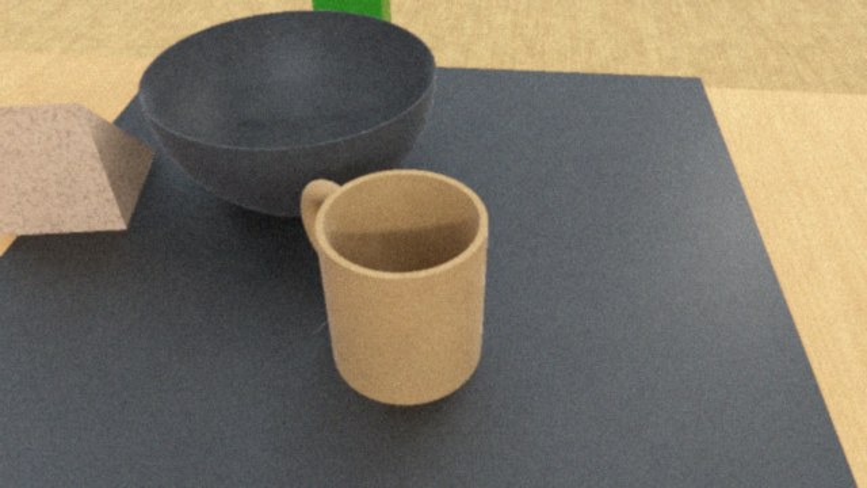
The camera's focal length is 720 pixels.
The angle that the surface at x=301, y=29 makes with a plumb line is 8 degrees.
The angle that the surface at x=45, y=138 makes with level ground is 90 degrees.
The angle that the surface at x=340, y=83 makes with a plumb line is 33 degrees.
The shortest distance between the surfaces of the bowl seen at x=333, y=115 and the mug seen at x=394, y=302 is 13 millimetres.
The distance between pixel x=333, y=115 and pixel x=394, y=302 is 240 millimetres.
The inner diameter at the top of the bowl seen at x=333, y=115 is 161 millimetres.
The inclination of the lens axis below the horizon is 41 degrees.
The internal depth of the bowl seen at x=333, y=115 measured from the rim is 63 millimetres.
